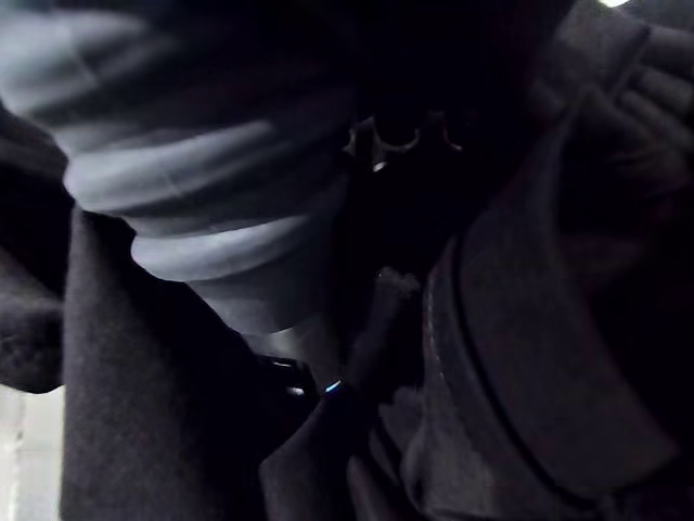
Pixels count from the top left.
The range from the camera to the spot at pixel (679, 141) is 8 cm.
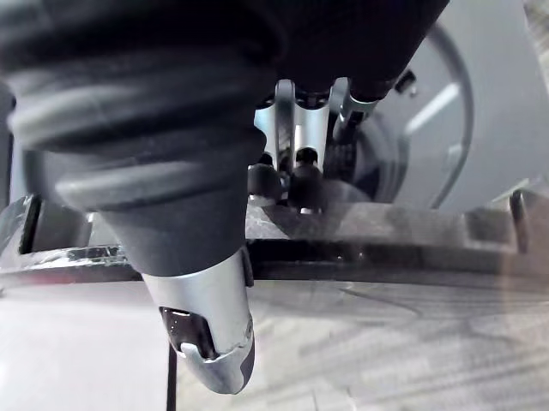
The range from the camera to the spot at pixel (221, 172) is 5 cm.
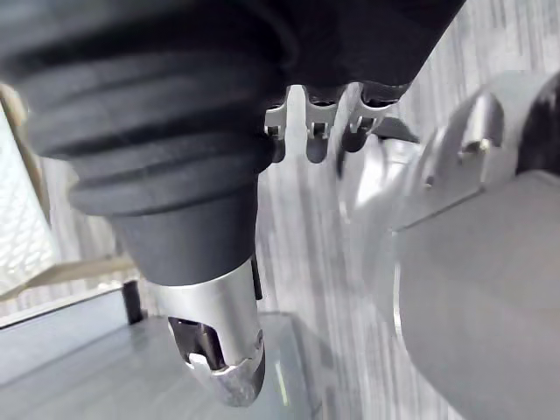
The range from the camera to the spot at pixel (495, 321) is 9 cm.
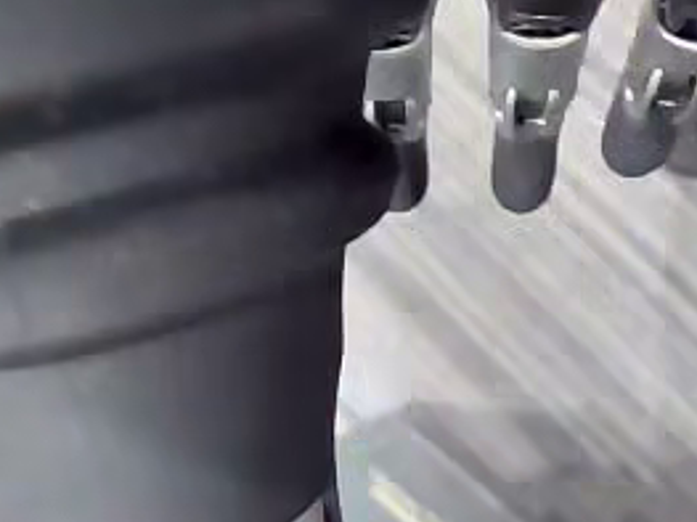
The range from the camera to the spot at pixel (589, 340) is 61 cm.
